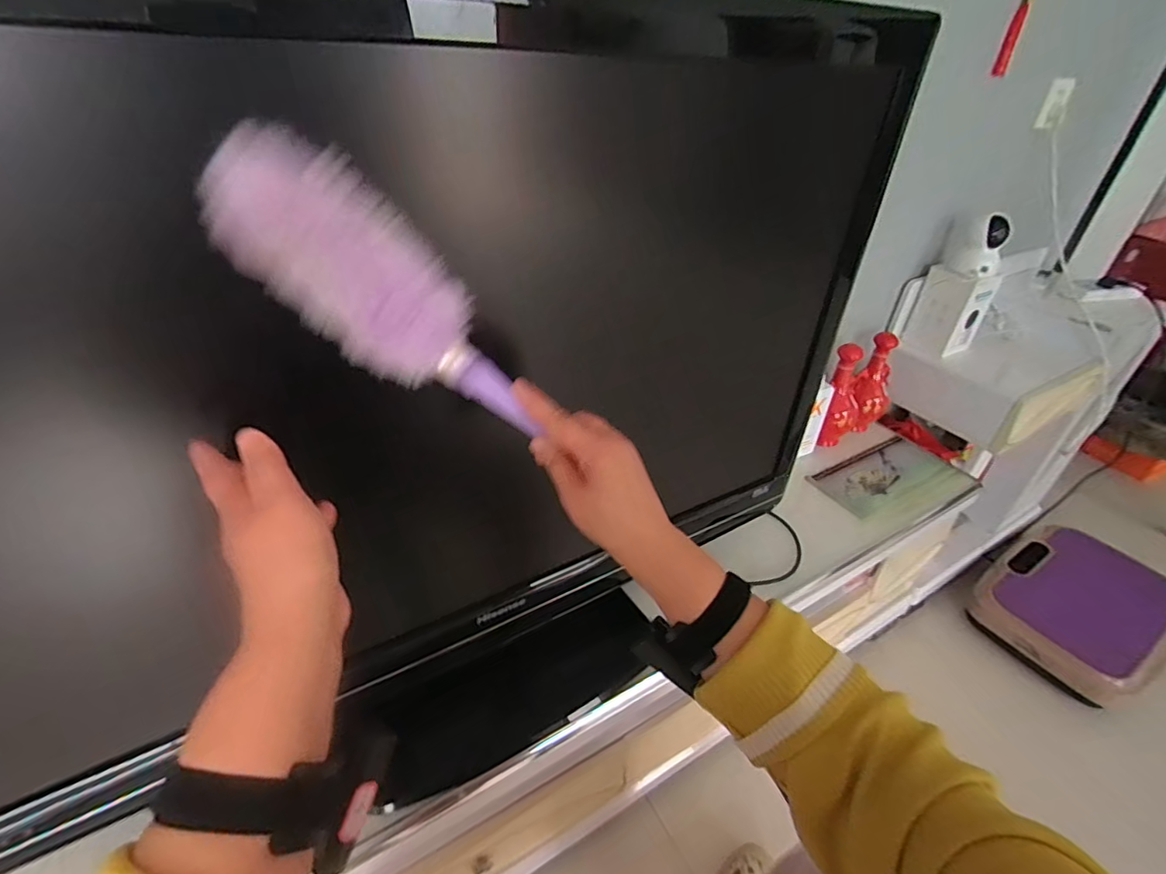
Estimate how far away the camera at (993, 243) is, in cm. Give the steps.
Edge pixels: (998, 213), (988, 273)
Actual size ≈ 11.9 cm
Size in pixels = √((998 − 988)² + (273 − 213)²) = 61 px
Focal length ≈ 540 px
Distance = focal length × actual size ÷ size in pixels = 540 × 11.9 ÷ 61 = 105.3 cm
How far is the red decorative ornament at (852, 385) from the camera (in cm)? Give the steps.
Edge pixels: (895, 335), (817, 445)
Actual size ≈ 28.7 cm
Size in pixels = √((895 − 817)² + (445 − 335)²) = 135 px
Distance = focal length × actual size ÷ size in pixels = 540 × 28.7 ÷ 135 = 114.8 cm
